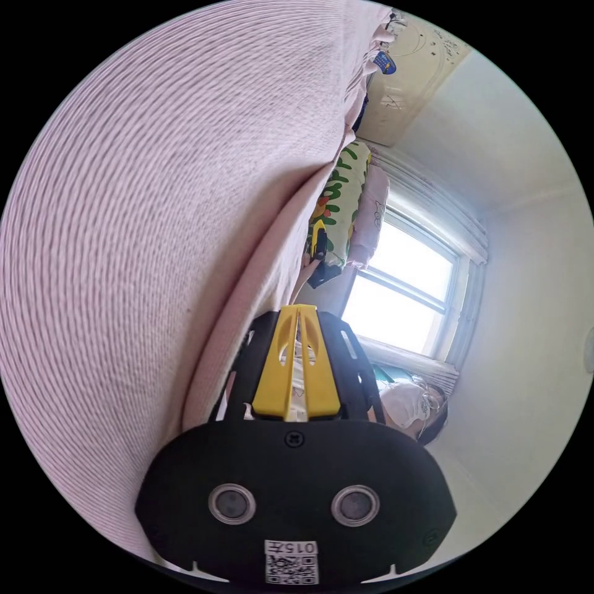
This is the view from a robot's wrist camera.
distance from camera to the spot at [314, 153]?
about 15.3 cm
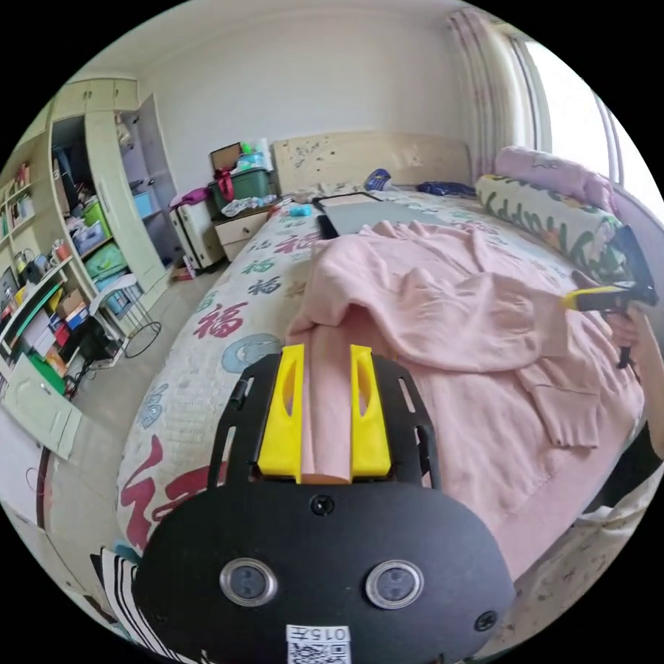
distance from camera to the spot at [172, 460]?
about 17.5 cm
